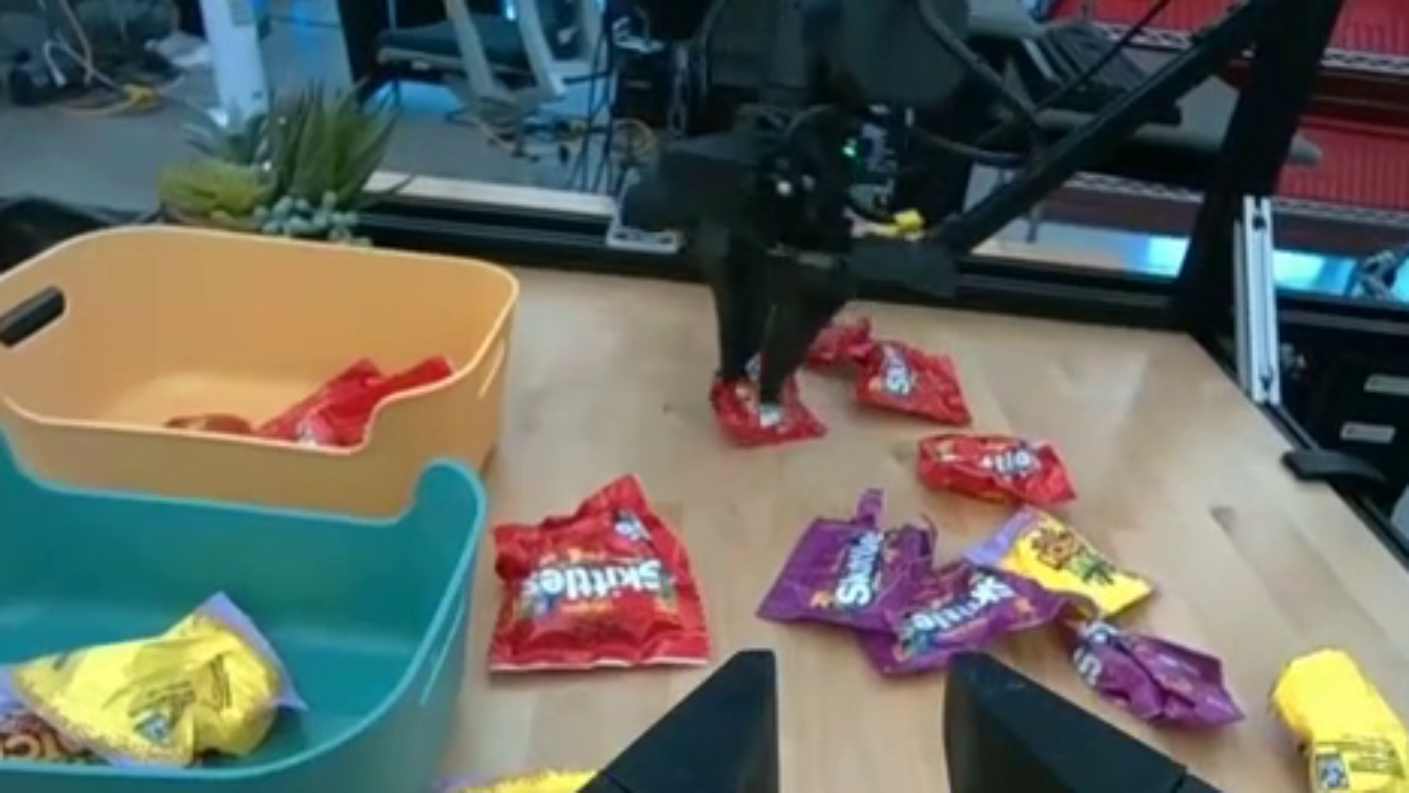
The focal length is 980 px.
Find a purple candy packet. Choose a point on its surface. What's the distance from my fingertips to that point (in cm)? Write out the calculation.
Where the fingertips would meet: pixel (883, 691), depth ≈ 11.0 cm
Purple candy packet: pixel (1151, 673), depth ≈ 38.4 cm
Ahead = object depth - fingertip depth = 38.4 - 11.0 = 27.4 cm
Right of the fingertips ≈ 13.1 cm
Down from the fingertips ≈ 4.2 cm
Distance = √(ahead² + right² + down²) = √(27.4² + 13.1² + 4.2²) = 30.7 cm
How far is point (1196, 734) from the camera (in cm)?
38.0
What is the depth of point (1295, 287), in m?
0.799
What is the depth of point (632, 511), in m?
0.428
